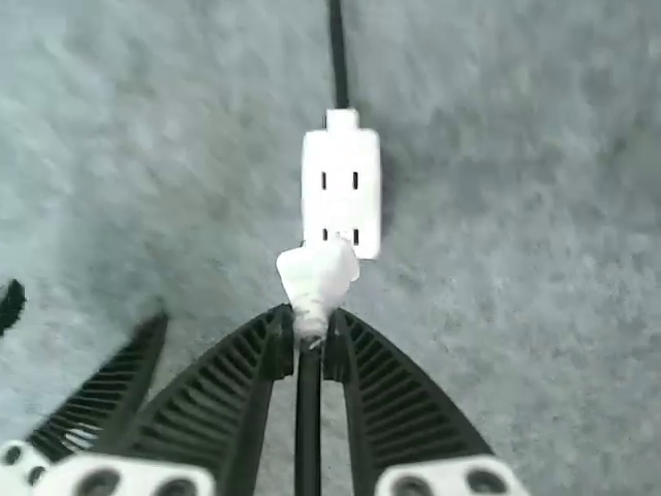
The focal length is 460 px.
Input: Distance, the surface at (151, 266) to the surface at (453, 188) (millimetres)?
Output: approximately 138mm
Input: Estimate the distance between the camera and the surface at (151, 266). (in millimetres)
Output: approximately 213mm
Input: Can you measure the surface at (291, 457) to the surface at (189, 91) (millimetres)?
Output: approximately 175mm
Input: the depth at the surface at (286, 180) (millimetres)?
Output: approximately 196mm
